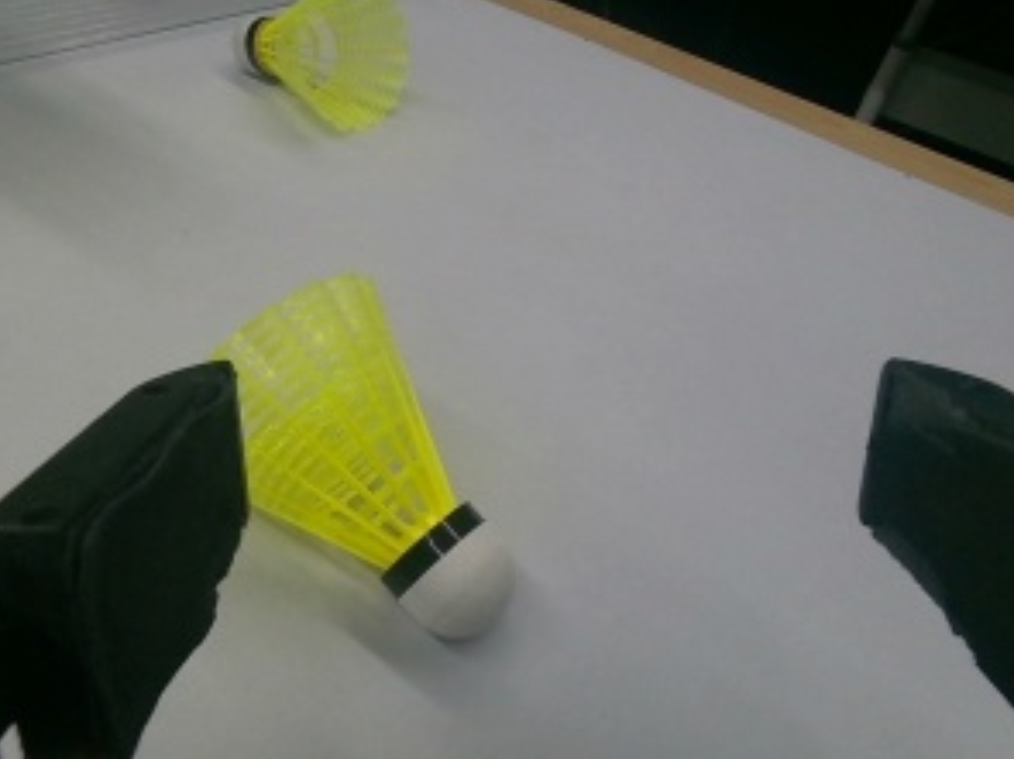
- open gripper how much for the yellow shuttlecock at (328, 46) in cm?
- 6.1 cm, roughly.
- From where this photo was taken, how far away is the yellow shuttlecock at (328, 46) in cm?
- Roughly 33.4 cm from the viewpoint.
